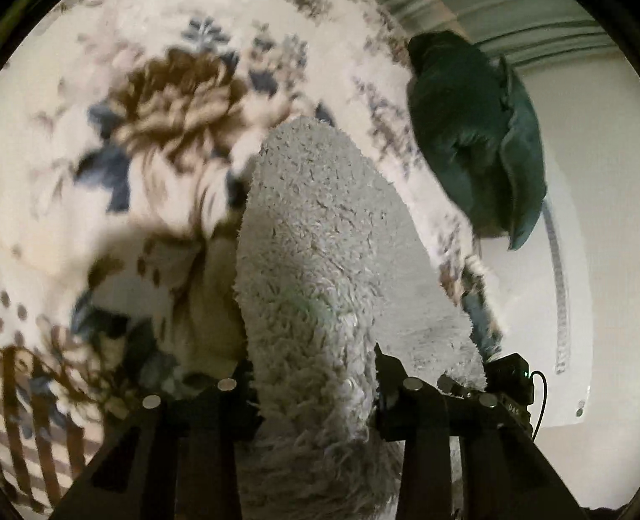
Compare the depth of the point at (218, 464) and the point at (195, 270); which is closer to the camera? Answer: the point at (218, 464)
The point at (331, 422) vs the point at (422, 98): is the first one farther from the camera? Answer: no
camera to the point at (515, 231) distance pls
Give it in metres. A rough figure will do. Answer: 0.57 m
